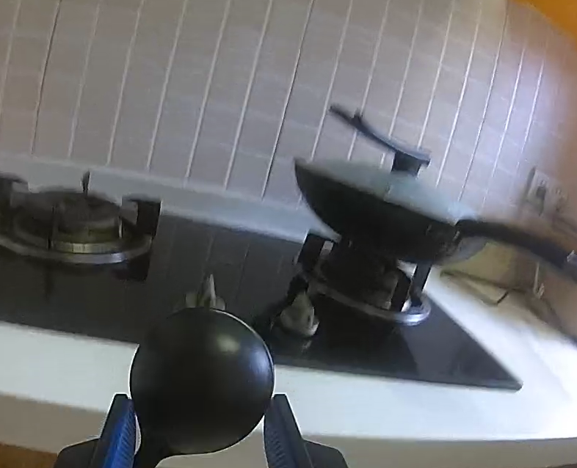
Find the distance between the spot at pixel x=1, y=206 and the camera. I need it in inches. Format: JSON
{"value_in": 19.8}
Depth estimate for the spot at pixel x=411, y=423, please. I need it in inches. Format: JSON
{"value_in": 14.4}
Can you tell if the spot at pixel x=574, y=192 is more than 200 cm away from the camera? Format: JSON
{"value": false}
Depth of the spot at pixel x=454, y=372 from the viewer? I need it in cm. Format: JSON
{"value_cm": 49.1}
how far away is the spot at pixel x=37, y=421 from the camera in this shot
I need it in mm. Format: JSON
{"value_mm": 251}
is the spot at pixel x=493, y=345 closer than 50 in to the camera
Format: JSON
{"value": true}
